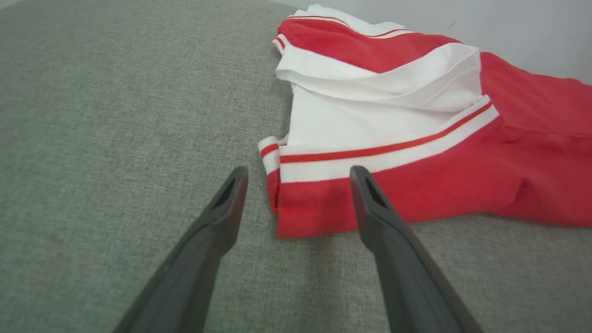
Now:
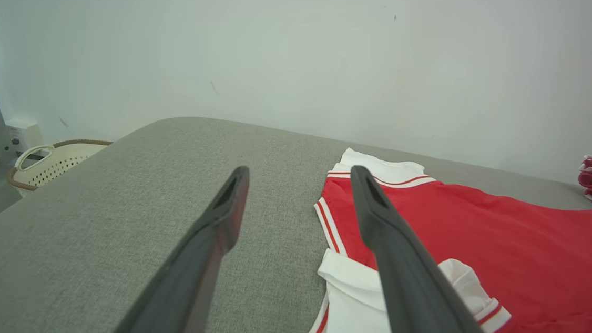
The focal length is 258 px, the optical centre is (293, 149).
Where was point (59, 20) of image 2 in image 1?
out of view
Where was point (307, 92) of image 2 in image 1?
out of view
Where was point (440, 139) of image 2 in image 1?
[458, 31]
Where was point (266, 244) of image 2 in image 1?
[238, 142]
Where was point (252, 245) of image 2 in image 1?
[214, 143]
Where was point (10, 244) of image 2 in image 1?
out of view
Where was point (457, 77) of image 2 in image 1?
out of view
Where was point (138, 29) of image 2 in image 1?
out of view
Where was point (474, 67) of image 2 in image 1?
out of view
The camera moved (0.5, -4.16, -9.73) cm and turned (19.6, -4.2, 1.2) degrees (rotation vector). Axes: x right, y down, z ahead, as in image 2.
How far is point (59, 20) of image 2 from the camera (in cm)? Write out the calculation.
Match in image 1: out of view, so can't triangulate
Estimated depth ≈ 58.8 cm
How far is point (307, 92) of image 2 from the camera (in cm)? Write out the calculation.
Match in image 1: out of view, so can't triangulate
Estimated depth ≈ 61.1 cm
